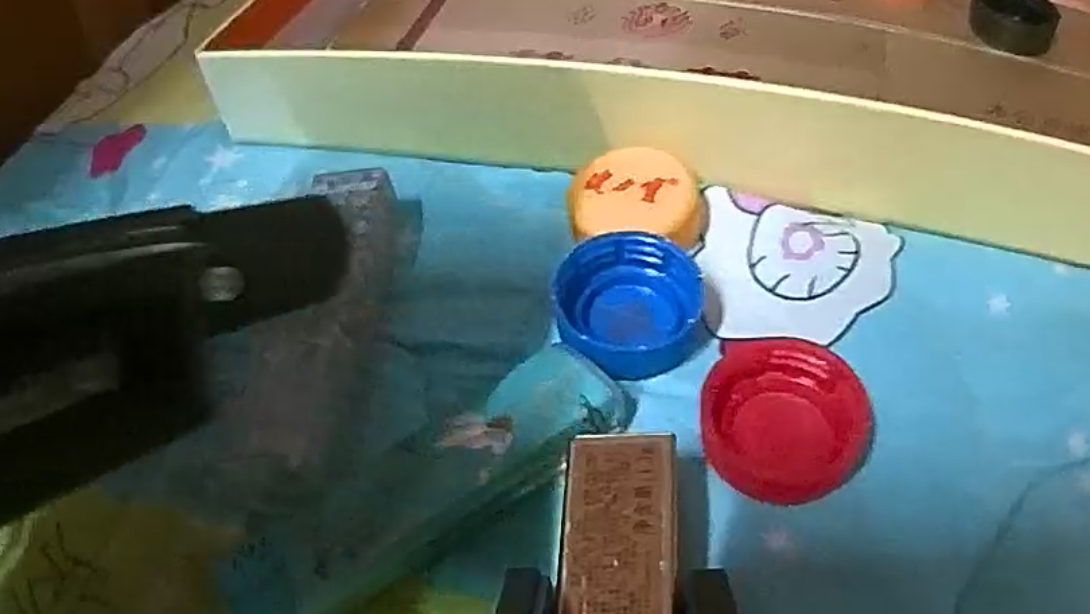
Q: closest to cam between the orange cap near (626, 187) and the red cap near (783, 412)? Return JSON.
A: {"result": "red cap"}
Q: Checking: how far is the red cap near (783, 412) from the slim gold box near (619, 480) in centimetres? Round it. Return JSON.
A: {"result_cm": 4}
Q: Could a parallel gripper set to 6 centimeters close around the red cap near (783, 412)? Return JSON.
A: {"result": true}
Q: What width must the gripper clear to close on the orange cap near (626, 187) in centimetres? Round it. Return JSON.
A: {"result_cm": 3}
Q: How far into the scene is the slim gold box near (619, 480), counting from the camera in centimetres? Round it. Return JSON.
A: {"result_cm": 13}
